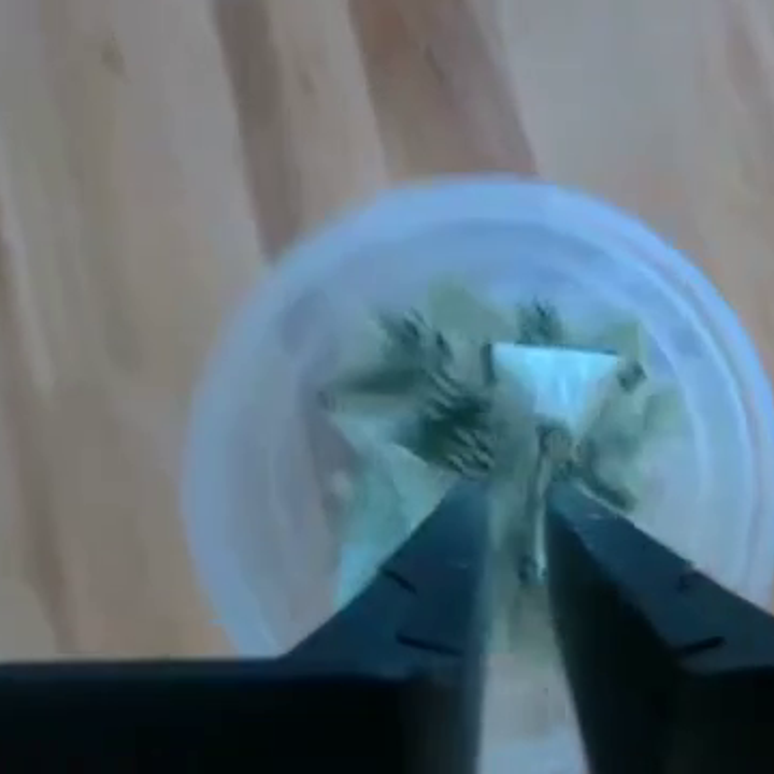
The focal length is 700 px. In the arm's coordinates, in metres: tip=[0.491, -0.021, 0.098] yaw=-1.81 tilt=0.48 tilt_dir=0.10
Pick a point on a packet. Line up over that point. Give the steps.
Packet: at (557, 392)
Going straight down, the gripper lands at: (552, 481)
Gap right in the picture ≈ 0.004 m
Gap up in the picture ≈ 0.020 m
Picture right, in the arm's axes = (cos(yaw), sin(yaw)) = (cos(-1.81), sin(-1.81)) = (-0.237, -0.972)
Picture up, in the arm's axes = (-sin(yaw), cos(yaw)) = (0.972, -0.237)
Move = gap right × picture right + gap up × picture up = 0.004 × (-0.237, -0.972) + 0.020 × (0.972, -0.237) = (0.018, -0.009) m
New position = tip + move = (0.491, -0.021) + (0.018, -0.009) = (0.509, -0.030) m
Length of the move = √(0.018² + (-0.009)²) = 0.02012 m
Lined up before the move (within 0.02 m)? 0.02012 ≥ 0.02, so no
